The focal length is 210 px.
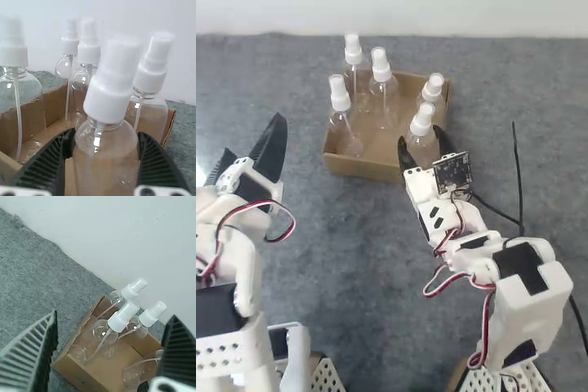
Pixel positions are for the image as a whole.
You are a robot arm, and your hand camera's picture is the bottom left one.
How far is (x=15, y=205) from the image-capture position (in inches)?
19.00

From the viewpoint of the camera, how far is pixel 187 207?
1.378 ft

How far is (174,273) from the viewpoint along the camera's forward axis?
1.657 feet

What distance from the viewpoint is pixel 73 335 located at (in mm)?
365

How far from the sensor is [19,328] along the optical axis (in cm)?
33.8

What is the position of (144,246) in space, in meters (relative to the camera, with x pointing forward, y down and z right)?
(0.482, -0.104, 0.101)

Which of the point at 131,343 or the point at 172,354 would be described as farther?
the point at 131,343

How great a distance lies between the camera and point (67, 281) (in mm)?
471

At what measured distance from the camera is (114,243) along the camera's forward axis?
49.1 cm

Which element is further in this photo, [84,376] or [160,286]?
[160,286]

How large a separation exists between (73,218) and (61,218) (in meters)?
0.028

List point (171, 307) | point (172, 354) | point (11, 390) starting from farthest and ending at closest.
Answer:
point (171, 307) > point (172, 354) > point (11, 390)

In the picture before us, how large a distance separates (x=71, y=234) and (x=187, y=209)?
0.244 metres

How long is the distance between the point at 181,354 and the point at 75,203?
0.430 metres

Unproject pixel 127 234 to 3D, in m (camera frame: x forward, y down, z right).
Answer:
(0.473, -0.130, 0.063)

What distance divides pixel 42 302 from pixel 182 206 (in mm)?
321

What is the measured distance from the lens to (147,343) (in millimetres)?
449

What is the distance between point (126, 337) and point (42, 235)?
1.005 feet

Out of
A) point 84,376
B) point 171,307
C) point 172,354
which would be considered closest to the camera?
point 172,354

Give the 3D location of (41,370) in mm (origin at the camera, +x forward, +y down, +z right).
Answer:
(89, 32, -24)

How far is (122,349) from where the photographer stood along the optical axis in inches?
17.45

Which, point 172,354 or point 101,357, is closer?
point 172,354

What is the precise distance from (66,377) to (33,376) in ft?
0.874
